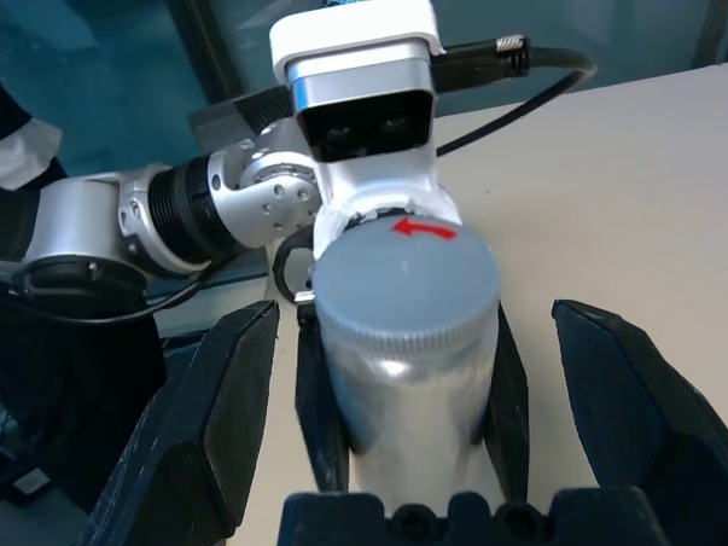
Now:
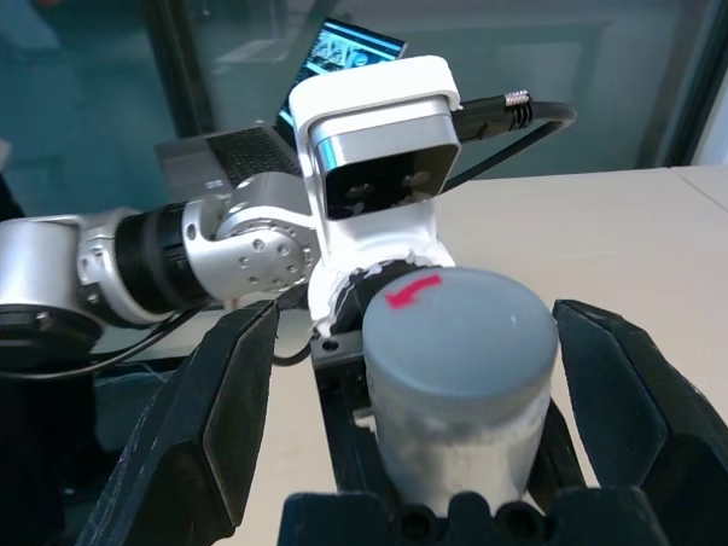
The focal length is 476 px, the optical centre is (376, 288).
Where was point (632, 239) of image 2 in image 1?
[679, 162]
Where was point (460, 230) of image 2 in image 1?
[493, 171]
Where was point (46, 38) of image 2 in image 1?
[83, 36]
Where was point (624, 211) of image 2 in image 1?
[671, 134]
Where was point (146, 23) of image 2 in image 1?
[170, 3]
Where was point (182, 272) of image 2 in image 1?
[212, 221]
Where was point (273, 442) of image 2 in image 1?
hidden
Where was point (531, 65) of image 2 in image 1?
out of view
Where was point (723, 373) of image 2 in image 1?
out of view
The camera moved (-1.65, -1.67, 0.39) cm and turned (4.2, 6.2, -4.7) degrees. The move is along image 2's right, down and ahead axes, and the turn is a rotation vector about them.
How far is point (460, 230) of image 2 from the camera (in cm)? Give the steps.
In image 1: (493, 171)
Lens distortion: small
Without the rotation = (493, 171) rotated by (-4.2, -6.2, 4.7) degrees = (446, 217)
Shift in x = 446 - 460 = -14 px
Pixels from centre = 446 - 376 = 70 px
Depth = (focal length * move right - pixels from centre * move ahead) / shift = (476 * (-1.65) - 70 * 0.39) / (-14) = (-785.4 - 27.3) / (-14) = -812.7 / (-14) = 58.1 cm
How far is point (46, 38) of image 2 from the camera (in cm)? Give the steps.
In image 1: (83, 36)
Lens distortion: small
Without the rotation = (83, 36) rotated by (-4.2, -6.2, 4.7) degrees = (42, 37)
Shift in x = 42 - 46 = -4 px, too small to triangulate
Estimated depth ≈ 111.9 cm
